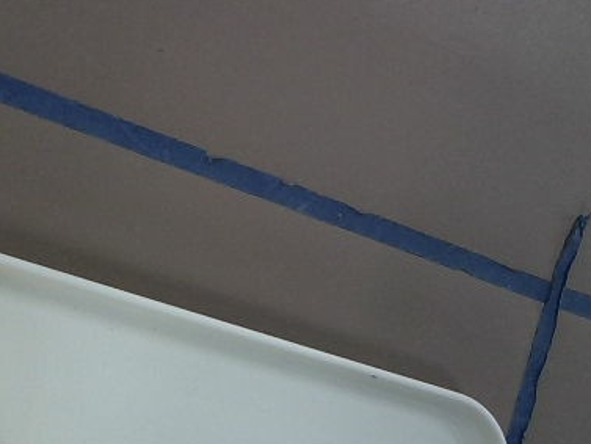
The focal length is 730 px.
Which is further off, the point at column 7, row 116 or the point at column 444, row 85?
The point at column 444, row 85.
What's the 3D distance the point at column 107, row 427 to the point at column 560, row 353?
About 196 millimeters.
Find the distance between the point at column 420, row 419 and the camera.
About 300 millimeters.
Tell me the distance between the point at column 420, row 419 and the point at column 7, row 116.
About 197 millimeters.
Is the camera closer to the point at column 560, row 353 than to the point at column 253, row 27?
No.
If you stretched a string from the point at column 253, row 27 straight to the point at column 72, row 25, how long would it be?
About 66 millimeters.
